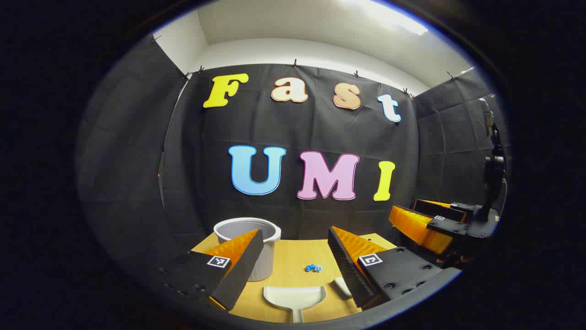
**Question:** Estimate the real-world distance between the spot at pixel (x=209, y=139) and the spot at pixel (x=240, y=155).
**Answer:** 9.8 in

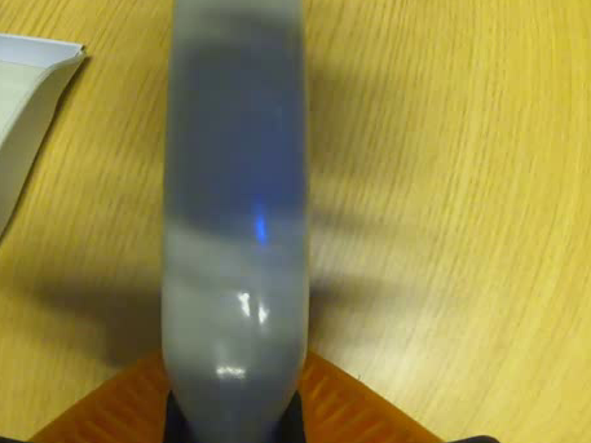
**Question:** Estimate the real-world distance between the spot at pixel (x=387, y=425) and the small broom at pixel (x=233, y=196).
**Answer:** 3.1 in

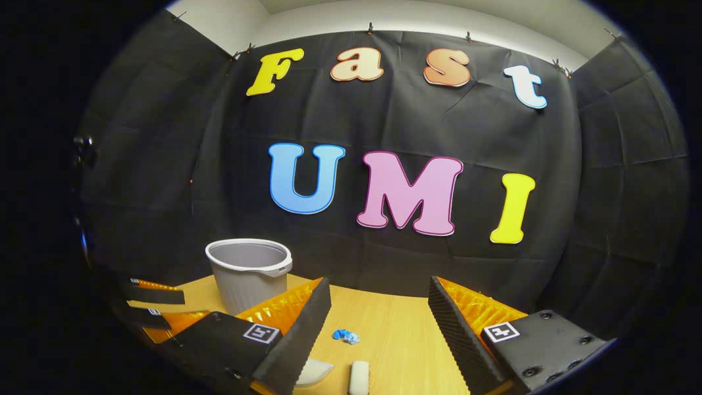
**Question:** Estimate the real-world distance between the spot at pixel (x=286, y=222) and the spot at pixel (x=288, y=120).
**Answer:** 18.0 in

